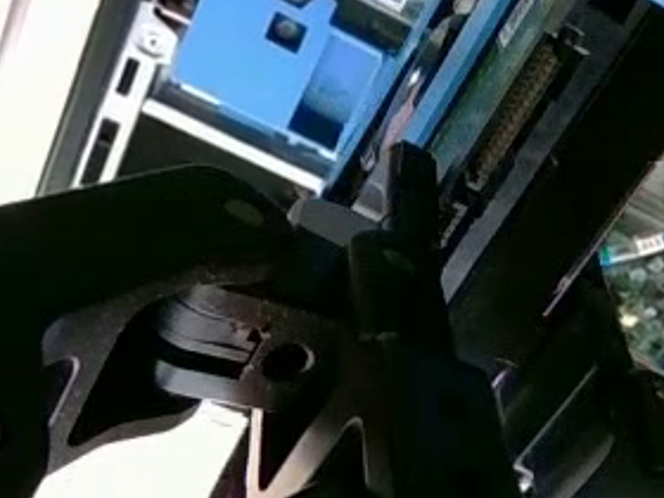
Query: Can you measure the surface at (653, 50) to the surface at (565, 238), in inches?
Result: The distance is about 1.1 in.
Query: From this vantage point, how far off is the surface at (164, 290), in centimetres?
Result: That's 10.0 cm.
